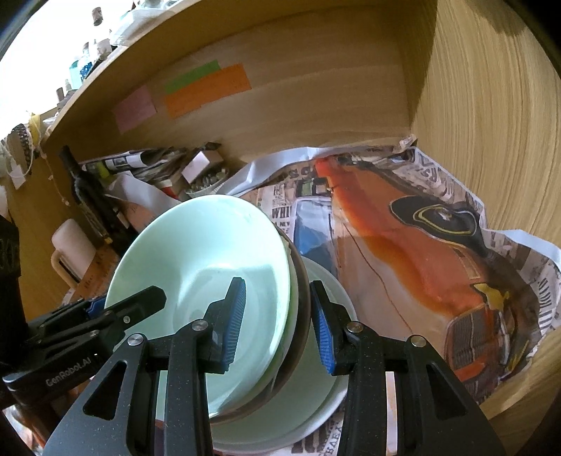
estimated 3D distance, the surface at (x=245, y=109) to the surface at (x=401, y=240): 38.0 centimetres
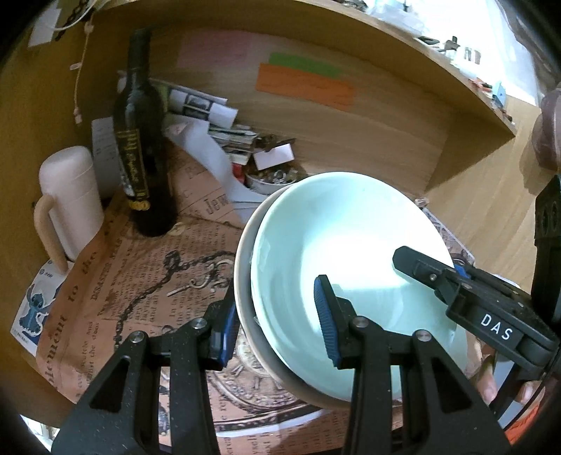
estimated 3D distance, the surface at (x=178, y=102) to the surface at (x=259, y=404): 38.7 centimetres
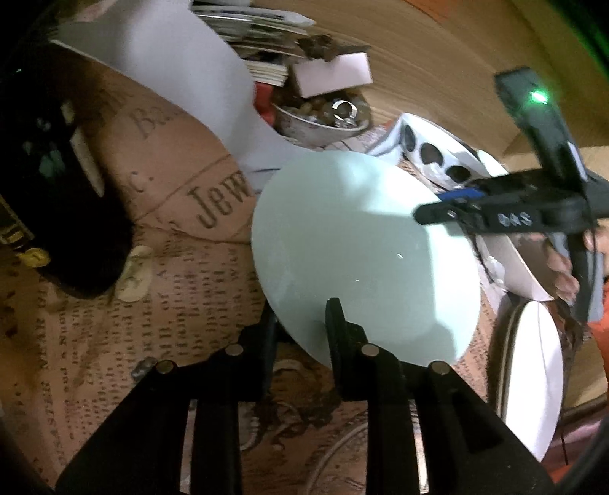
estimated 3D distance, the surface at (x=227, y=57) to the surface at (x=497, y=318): 30.1 centimetres
